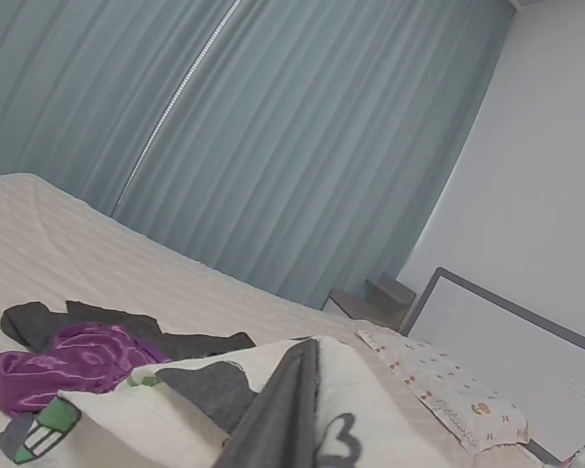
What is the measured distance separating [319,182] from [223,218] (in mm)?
532

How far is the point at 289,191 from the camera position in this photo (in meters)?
1.70

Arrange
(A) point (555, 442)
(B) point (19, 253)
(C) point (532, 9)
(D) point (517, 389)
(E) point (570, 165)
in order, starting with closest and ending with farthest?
(B) point (19, 253) → (A) point (555, 442) → (D) point (517, 389) → (E) point (570, 165) → (C) point (532, 9)

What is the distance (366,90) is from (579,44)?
1.32 meters

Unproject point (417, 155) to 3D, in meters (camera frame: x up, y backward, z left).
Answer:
(0.462, -1.874, -0.756)

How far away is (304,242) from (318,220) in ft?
0.47

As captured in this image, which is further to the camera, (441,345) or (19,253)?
(441,345)

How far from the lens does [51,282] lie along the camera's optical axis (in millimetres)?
666

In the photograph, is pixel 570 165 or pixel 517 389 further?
pixel 570 165

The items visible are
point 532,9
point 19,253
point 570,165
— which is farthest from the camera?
point 532,9

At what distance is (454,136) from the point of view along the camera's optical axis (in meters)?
1.92

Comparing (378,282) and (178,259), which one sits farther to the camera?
(378,282)

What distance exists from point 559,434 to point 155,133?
203.3cm

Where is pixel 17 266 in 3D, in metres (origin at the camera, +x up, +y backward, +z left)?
(-0.095, -0.628, 0.610)

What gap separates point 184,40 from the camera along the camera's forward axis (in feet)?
4.40

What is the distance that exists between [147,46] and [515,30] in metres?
2.42

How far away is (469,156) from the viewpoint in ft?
6.14

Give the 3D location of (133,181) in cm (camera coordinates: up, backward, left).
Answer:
(22.6, -146.9, 74.5)

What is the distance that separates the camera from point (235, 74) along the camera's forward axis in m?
1.46

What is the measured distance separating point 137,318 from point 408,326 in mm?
1479

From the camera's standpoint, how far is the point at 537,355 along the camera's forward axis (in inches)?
42.94

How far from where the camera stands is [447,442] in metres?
0.84

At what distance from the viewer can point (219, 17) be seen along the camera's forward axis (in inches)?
53.21
